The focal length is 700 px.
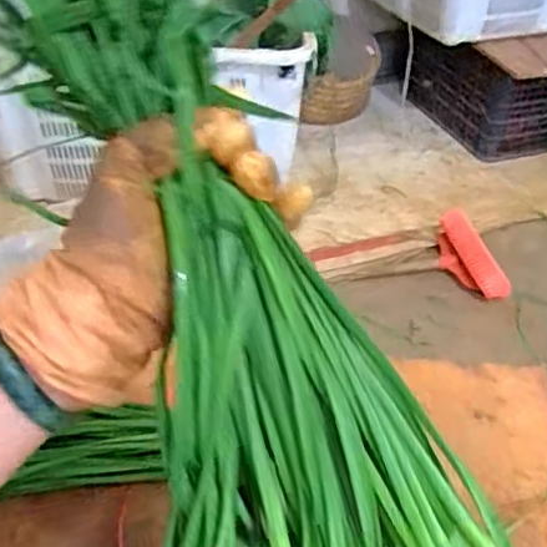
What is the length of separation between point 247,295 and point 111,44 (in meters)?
0.134

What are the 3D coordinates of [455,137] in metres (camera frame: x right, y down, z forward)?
(0.482, -0.352, 1.802)

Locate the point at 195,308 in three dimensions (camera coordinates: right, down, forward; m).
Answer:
(-0.033, 0.016, 0.315)

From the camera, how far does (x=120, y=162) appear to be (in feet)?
1.048

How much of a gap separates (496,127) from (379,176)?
0.370m

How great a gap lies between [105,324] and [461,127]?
1633 mm

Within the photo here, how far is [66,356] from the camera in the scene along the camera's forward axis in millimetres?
315

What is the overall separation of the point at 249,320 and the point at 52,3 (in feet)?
0.561

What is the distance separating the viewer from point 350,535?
0.304 m

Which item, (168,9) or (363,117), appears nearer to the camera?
(168,9)

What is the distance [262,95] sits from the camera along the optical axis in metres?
1.405

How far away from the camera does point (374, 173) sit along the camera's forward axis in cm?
163.3

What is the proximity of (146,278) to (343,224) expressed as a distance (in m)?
1.206

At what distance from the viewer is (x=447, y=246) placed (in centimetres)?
141.7

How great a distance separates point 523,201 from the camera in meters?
1.584

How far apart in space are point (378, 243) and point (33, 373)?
117.6cm

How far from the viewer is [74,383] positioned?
1.042ft

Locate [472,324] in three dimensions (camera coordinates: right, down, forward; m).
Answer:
(0.373, 0.095, 1.254)

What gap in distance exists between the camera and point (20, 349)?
1.030ft
